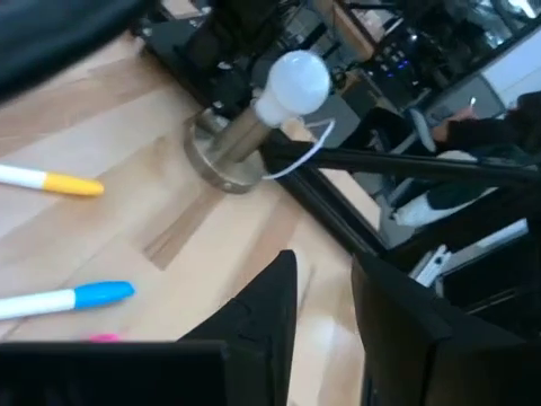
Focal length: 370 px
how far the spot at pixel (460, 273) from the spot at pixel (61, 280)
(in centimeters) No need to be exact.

279 centimeters

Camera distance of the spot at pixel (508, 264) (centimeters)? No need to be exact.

231 centimeters

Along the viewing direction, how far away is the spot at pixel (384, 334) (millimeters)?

78 millimeters

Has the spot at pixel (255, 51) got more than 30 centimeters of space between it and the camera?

Yes

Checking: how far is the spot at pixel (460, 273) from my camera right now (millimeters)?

2543 millimeters

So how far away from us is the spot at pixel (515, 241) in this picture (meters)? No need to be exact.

2.41 meters

